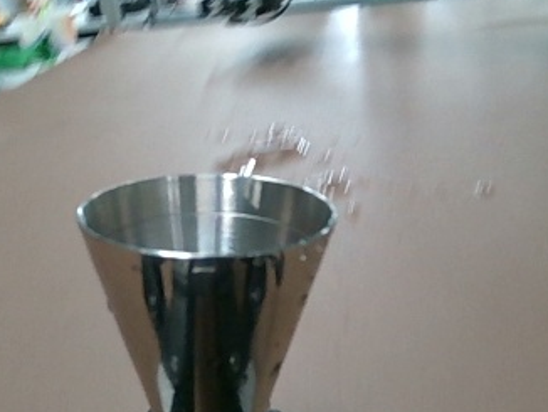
- Estimate the camera's range to point column 63, row 174. I need it in cm.
- 58.3 centimetres
- quick q: the shiny metal cone-shaped measuring cup at column 209, row 293 under 8 centimetres from the cam?
- no
- Between point column 237, row 359 and point column 308, row 126, which is further from where the shot was taken?
- point column 308, row 126
- distance camera point column 303, row 211
I need it in cm.
- 13.3 centimetres
